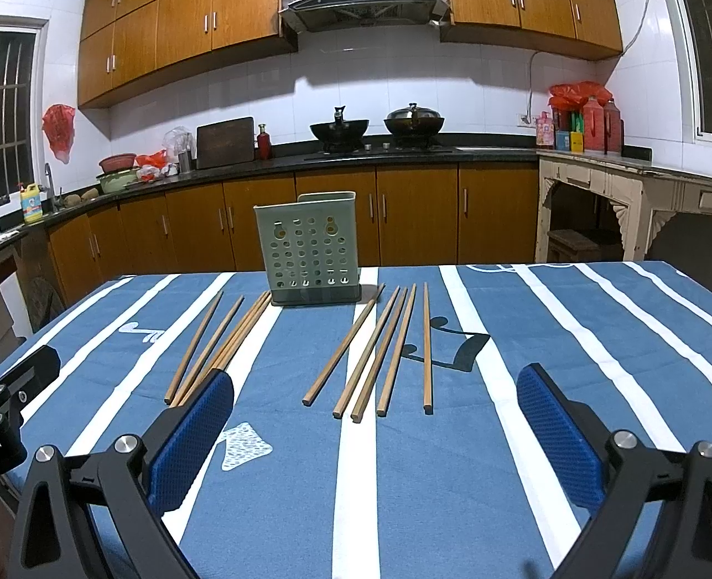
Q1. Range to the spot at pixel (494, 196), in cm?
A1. approximately 148.7cm

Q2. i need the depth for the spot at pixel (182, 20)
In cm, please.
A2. approximately 135.9cm

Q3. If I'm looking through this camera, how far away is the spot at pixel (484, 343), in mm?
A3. approximately 361mm

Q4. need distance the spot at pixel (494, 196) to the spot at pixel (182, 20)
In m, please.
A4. approximately 2.068m

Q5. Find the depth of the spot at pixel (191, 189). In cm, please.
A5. approximately 158.8cm

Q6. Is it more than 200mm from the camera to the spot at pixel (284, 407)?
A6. yes

